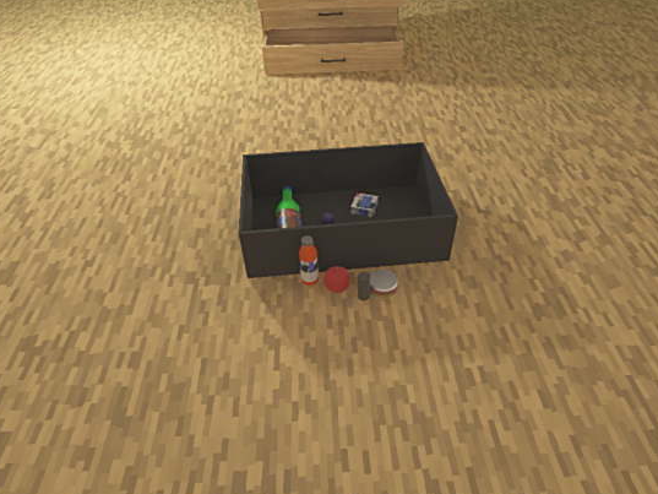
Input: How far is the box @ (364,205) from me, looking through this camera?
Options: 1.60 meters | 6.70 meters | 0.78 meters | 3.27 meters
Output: 1.60 meters
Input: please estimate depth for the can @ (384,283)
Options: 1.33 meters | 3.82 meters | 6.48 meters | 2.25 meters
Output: 1.33 meters
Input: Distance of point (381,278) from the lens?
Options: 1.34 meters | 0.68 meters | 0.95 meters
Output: 1.34 meters
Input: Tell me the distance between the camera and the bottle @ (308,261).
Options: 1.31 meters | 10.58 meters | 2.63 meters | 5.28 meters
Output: 1.31 meters
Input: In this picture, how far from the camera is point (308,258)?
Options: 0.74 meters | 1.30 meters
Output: 1.30 meters
